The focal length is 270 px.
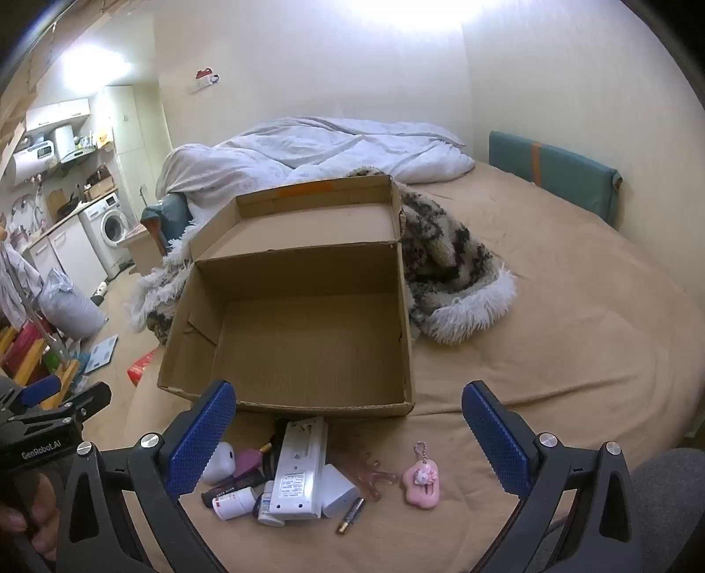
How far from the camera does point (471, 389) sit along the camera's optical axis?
9.6 cm

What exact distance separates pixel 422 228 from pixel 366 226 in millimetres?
94

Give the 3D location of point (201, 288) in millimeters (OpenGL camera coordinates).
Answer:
(-210, 24, -341)

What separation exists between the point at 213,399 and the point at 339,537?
0.692 ft

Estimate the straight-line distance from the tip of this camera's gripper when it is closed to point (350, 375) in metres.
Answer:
0.201

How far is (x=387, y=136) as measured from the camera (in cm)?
118.5

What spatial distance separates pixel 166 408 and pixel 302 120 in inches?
61.96

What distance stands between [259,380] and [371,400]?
148mm

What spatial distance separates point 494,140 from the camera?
1.153 meters

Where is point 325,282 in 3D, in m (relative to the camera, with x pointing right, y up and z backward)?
(-0.033, 0.031, -0.360)

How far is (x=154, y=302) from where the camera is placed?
0.390m

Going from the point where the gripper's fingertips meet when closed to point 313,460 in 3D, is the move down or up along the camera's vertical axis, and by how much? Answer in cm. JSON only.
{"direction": "down", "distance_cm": 10.9}

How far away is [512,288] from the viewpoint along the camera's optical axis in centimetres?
35.4

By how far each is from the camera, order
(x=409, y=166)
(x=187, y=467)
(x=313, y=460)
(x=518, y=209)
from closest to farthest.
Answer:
(x=187, y=467) < (x=313, y=460) < (x=518, y=209) < (x=409, y=166)

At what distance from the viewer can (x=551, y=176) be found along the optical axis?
848 millimetres

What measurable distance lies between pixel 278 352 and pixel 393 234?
0.214 m

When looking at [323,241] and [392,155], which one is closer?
[323,241]

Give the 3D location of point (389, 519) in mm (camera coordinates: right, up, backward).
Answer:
(37, -201, -196)

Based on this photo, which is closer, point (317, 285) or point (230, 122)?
point (317, 285)

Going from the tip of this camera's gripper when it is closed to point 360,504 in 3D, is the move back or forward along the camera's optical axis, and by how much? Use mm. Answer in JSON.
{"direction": "forward", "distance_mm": 81}

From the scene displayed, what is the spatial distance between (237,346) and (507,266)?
0.514 m

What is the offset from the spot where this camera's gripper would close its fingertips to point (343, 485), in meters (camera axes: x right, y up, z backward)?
(-0.008, -0.131, -0.083)

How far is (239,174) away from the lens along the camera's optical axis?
580 mm

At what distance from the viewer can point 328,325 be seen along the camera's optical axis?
365mm

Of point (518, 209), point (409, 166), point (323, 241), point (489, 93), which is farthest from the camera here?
point (489, 93)

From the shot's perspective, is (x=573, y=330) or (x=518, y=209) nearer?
(x=573, y=330)

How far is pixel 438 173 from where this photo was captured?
101.8 centimetres
